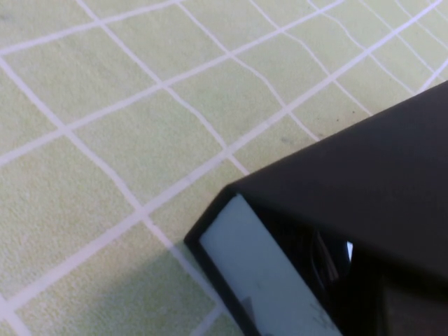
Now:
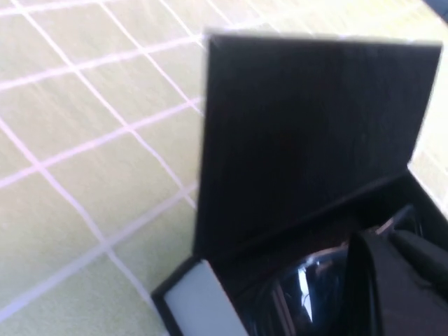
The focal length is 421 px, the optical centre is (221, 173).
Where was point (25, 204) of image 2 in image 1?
[51, 170]
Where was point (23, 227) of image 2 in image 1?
[49, 196]
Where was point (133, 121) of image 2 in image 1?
[167, 77]
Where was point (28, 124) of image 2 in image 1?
[51, 85]
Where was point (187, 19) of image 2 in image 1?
out of view
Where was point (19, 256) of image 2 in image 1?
[46, 228]
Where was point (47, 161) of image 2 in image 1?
[73, 124]
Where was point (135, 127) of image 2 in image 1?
[170, 83]
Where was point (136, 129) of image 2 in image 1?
[171, 86]
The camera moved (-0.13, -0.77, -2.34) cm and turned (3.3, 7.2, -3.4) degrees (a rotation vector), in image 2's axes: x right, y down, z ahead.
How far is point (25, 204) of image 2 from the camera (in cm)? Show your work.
In image 1: (51, 170)
Lens distortion: small
With the camera's turn undone = (51, 170) rotated by (-3.3, -7.2, 3.4) degrees = (-15, 182)
Parallax in x = -15 − 25 = -40 px
Pixels from centre = -15 − 221 = -236 px
Depth = (focal length × move right − pixels from centre × move ahead) ÷ parallax = (421 × (-0.13) − (-236) × (-2.34)) ÷ (-40) = (-54.73 − 552.24) ÷ (-40) = -606.97 ÷ (-40) = 15.2 cm
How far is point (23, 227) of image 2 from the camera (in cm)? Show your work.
In image 1: (49, 196)
Lens distortion: small
With the camera's turn undone = (49, 196) rotated by (-3.3, -7.2, 3.4) degrees = (-19, 210)
Parallax in x = -19 − 23 = -42 px
Pixels from centre = -19 − 221 = -240 px
Depth = (focal length × move right − pixels from centre × move ahead) ÷ parallax = (421 × (-0.13) − (-240) × (-2.34)) ÷ (-42) = (-54.73 − 561.6) ÷ (-42) = -616.33 ÷ (-42) = 14.7 cm
